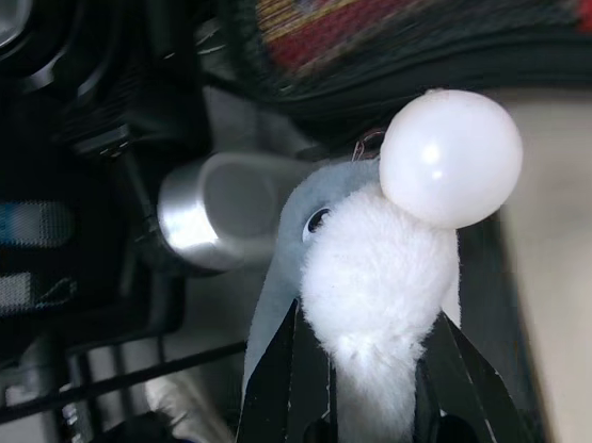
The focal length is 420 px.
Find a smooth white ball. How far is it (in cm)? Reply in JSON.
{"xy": [451, 158], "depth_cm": 6.2}
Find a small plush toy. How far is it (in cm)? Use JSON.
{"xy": [371, 288], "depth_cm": 6.7}
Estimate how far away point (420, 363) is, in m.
0.067
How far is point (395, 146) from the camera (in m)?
0.066
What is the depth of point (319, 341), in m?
0.069
